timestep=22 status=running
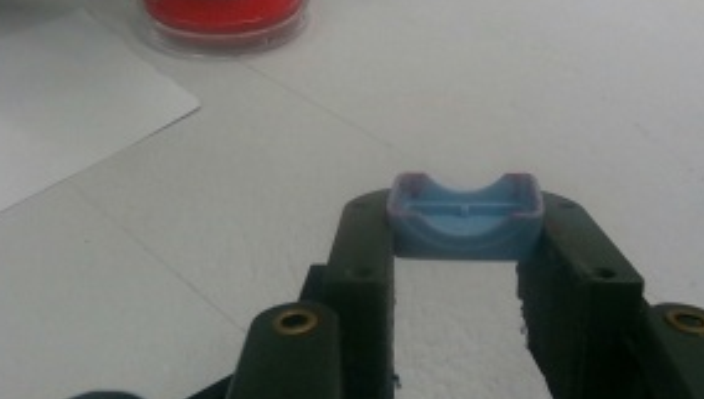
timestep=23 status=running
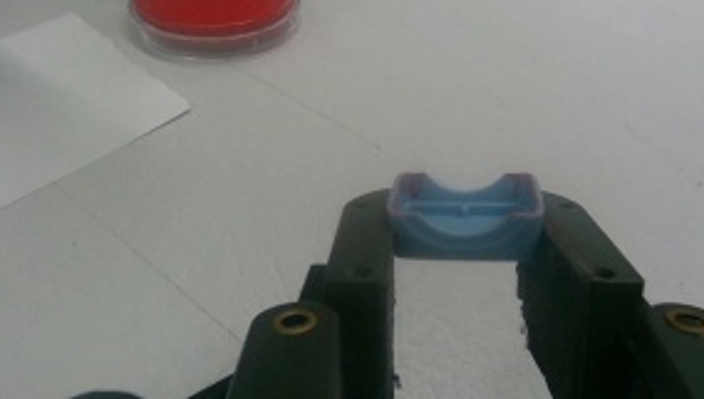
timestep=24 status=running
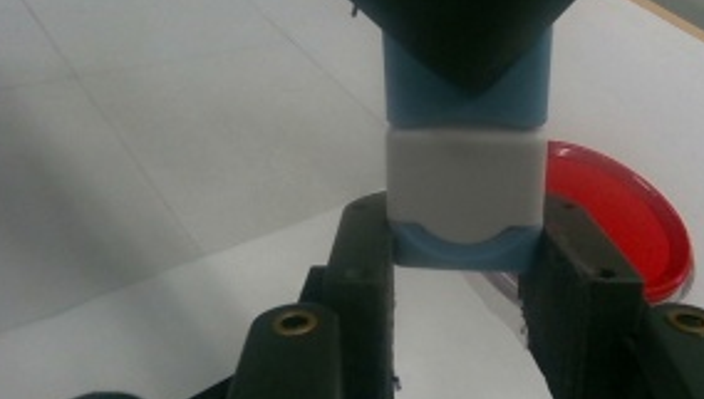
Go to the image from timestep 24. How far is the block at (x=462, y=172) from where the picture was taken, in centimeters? 8.6
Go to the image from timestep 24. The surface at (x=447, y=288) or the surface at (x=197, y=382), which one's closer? surface at (x=197, y=382)
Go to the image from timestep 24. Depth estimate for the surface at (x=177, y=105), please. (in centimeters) 20.5
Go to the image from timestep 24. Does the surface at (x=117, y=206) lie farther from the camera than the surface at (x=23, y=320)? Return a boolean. True
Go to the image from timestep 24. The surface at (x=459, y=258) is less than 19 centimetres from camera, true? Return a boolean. True
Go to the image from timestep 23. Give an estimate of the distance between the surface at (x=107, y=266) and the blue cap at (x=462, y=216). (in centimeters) 13.2
